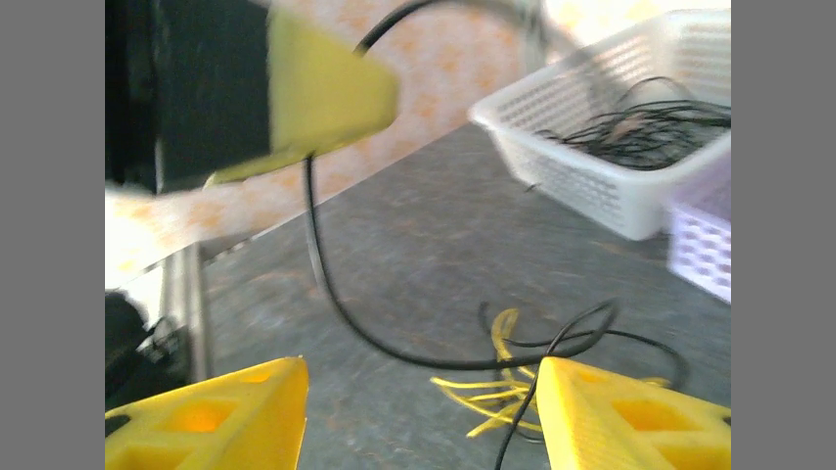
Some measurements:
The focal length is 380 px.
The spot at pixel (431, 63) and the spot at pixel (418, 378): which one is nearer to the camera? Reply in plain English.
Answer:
The spot at pixel (418, 378) is closest.
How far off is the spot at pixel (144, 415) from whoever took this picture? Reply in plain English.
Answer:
The camera is 0.064 metres from the spot at pixel (144, 415).
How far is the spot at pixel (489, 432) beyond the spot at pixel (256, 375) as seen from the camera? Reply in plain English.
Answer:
by 0.196 metres
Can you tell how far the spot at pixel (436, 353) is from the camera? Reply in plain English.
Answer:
It's about 0.340 metres away.
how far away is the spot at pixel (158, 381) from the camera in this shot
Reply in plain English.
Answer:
Its depth is about 0.349 metres.
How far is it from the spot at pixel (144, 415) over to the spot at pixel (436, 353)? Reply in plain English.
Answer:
Roughly 0.293 metres.
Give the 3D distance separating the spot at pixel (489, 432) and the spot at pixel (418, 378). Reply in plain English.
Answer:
My estimate is 0.075 metres.
